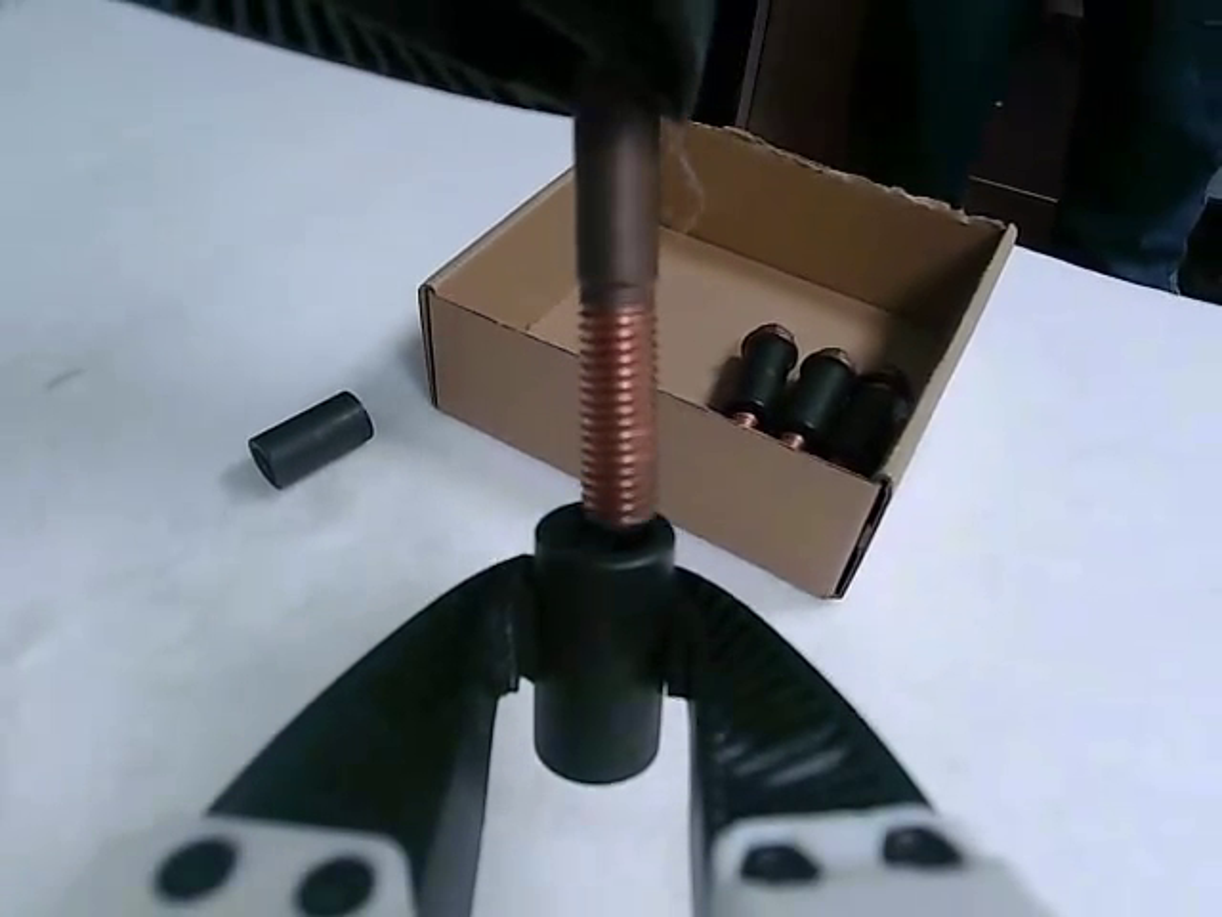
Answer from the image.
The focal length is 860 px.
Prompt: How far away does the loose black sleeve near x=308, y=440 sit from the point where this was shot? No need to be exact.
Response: 27 cm.

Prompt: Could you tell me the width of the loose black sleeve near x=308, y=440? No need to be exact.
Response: Looks like 2 cm.

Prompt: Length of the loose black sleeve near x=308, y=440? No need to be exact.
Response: Maybe 4 cm.

